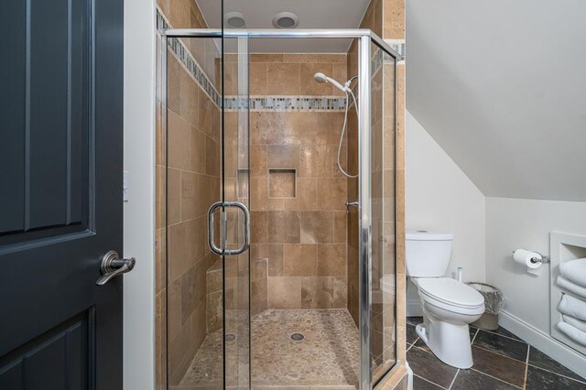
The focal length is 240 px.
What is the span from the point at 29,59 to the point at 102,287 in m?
0.59

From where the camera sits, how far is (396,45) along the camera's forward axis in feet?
4.81

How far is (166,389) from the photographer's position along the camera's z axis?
1062 millimetres

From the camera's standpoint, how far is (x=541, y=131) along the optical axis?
1425 mm

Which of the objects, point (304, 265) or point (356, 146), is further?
point (304, 265)

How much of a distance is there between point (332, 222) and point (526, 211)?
1498 millimetres

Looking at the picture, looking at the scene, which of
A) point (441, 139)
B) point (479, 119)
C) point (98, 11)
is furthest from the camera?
point (441, 139)

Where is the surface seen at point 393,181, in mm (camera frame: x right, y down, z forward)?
(609, -81, 1470)

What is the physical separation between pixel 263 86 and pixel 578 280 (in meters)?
2.63

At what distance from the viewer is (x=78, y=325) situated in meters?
0.63

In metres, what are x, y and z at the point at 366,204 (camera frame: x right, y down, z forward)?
(0.40, 0.05, 1.32)

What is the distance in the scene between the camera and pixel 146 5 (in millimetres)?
960

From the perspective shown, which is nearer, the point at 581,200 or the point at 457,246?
the point at 581,200

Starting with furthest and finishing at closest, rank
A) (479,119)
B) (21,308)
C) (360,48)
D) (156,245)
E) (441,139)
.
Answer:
(441,139) → (479,119) → (360,48) → (156,245) → (21,308)

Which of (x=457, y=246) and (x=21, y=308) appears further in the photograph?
(x=457, y=246)

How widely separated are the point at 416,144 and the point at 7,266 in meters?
2.56

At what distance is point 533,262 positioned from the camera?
68.5 inches

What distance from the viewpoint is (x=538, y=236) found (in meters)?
1.78

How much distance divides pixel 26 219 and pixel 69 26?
47 centimetres

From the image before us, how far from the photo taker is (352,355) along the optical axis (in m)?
1.54

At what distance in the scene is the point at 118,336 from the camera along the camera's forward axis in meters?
0.79

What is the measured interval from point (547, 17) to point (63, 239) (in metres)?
1.99

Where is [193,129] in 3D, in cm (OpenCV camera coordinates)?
(-49, -33, 120)
